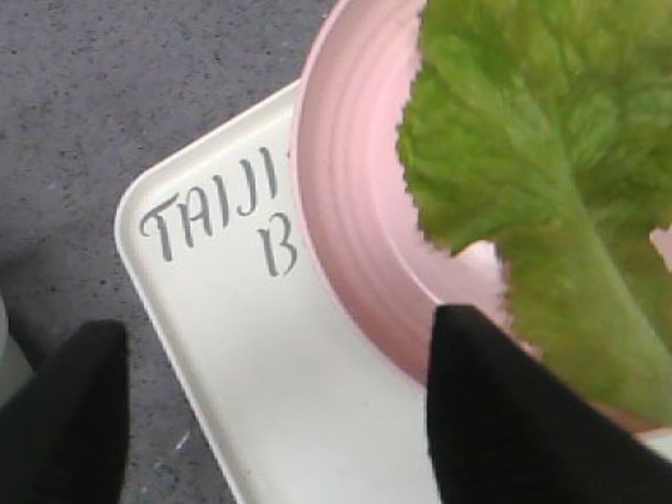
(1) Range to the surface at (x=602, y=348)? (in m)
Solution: The camera depth at the surface at (x=602, y=348) is 0.285 metres.
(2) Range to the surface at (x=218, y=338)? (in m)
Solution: The camera depth at the surface at (x=218, y=338) is 0.421 metres.
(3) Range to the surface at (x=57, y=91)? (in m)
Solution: The camera depth at the surface at (x=57, y=91) is 0.483 metres.
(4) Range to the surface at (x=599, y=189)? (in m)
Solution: The camera depth at the surface at (x=599, y=189) is 0.294 metres.
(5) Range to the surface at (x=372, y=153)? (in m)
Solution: The camera depth at the surface at (x=372, y=153) is 0.343 metres.
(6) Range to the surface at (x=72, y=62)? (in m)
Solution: The camera depth at the surface at (x=72, y=62) is 0.488 metres.
